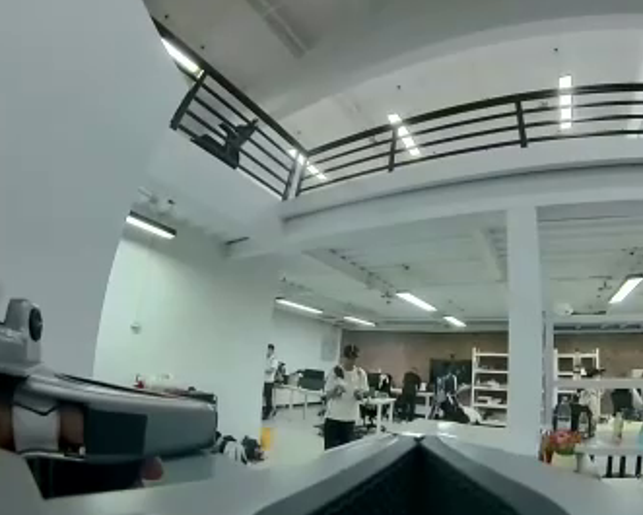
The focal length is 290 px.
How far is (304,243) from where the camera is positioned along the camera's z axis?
10.045ft

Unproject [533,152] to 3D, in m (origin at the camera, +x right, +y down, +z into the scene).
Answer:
(1.365, -0.781, 1.626)

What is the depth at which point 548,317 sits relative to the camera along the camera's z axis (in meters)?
1.351

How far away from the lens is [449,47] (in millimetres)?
2878

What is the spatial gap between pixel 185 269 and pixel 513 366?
142.34 inches

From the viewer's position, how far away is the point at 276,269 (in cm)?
476.3

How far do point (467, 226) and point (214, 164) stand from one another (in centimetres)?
225.8

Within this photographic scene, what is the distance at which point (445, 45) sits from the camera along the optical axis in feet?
9.484

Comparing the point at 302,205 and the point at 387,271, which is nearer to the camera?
the point at 302,205

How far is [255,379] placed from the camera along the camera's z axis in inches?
163.62

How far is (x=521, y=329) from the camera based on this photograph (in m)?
1.404

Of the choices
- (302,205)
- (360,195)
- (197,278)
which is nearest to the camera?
(360,195)

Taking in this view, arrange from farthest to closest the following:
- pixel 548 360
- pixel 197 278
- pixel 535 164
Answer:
pixel 197 278 > pixel 535 164 > pixel 548 360

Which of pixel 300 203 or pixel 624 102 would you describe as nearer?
pixel 624 102

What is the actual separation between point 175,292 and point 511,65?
18.897 feet

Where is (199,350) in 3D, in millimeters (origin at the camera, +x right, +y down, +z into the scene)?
(-1550, 1089, 3638)

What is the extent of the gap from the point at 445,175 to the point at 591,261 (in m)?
2.243

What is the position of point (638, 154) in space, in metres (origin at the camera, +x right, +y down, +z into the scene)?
(1.885, -0.774, 1.134)

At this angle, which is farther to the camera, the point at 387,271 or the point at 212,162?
the point at 387,271

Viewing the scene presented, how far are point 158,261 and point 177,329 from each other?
793 millimetres

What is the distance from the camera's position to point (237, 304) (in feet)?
13.682

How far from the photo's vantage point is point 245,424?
387.7 cm

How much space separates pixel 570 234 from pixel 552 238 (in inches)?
7.47
